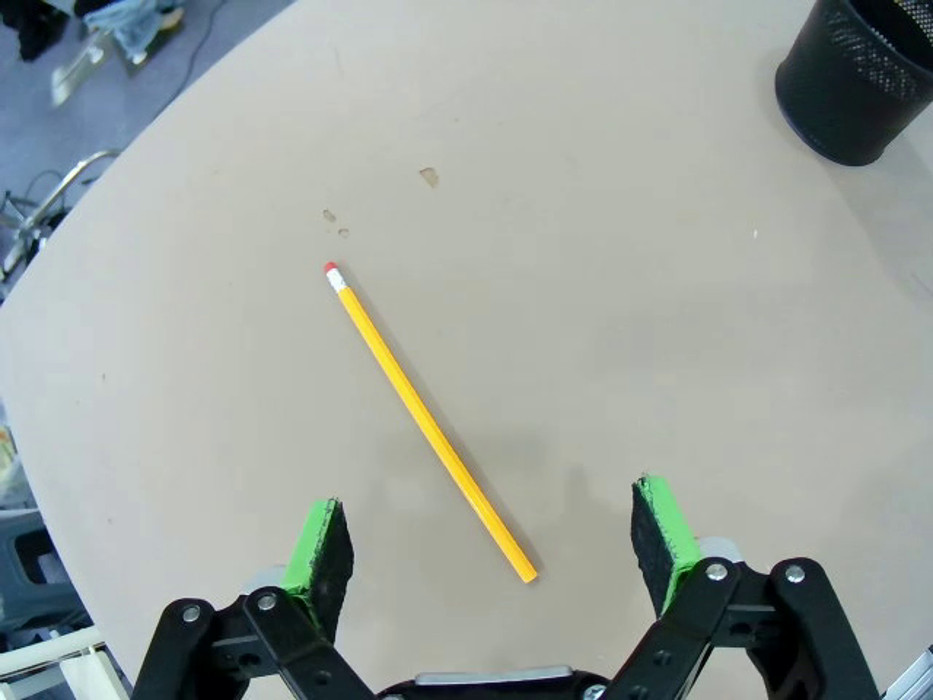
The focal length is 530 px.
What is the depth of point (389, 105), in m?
0.27
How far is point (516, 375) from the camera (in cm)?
24.7
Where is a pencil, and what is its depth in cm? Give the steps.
Pixel: (430, 423)
Opposite edges: (325, 265), (531, 581)
Size in pixels = sqrt((531 - 325)^2 + (581 - 265)^2) = 377 px
Physical size: about 18.7 cm
Distance = focal length * physical size / size in pixels = 530 * 18.7 / 377 = 26.3 cm
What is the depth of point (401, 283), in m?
0.26
